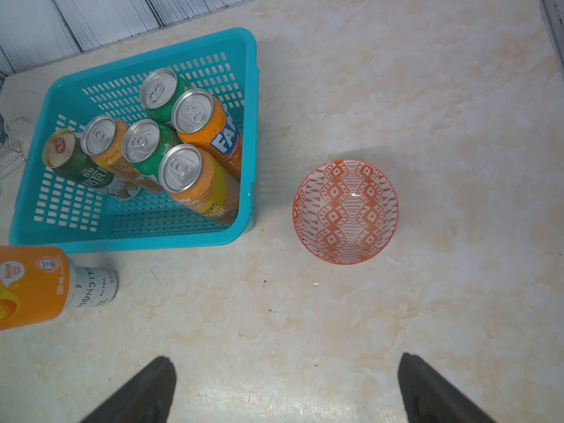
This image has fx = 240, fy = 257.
<question>Does moving the turquoise basket @ (65,216) to the image centre require decreasing its x-coordinate?</question>
<answer>no</answer>
<question>If the image were cropped to keep only x >= width / 2, would the turquoise basket @ (65,216) be cut out?</question>
<answer>yes</answer>
